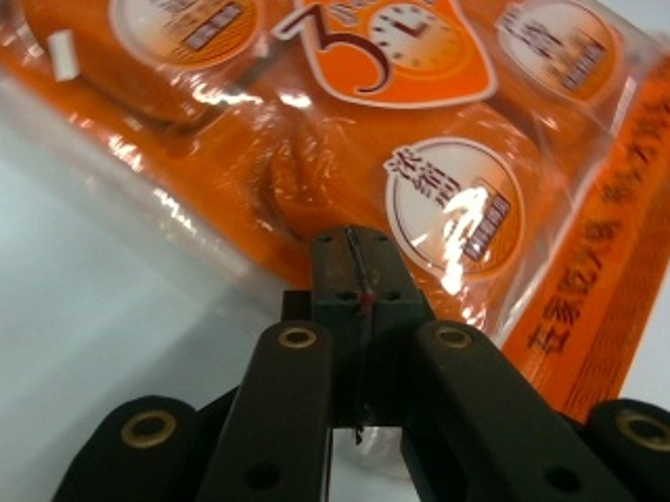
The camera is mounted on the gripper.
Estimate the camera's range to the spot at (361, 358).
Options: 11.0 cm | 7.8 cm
7.8 cm
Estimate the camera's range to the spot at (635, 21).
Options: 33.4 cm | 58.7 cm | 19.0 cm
19.0 cm
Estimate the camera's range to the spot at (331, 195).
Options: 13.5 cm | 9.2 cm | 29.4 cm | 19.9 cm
9.2 cm
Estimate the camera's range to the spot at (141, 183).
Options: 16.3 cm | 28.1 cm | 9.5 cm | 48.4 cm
9.5 cm
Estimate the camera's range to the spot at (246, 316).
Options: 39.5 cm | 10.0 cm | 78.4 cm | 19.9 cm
10.0 cm
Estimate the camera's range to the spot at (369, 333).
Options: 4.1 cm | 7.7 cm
7.7 cm
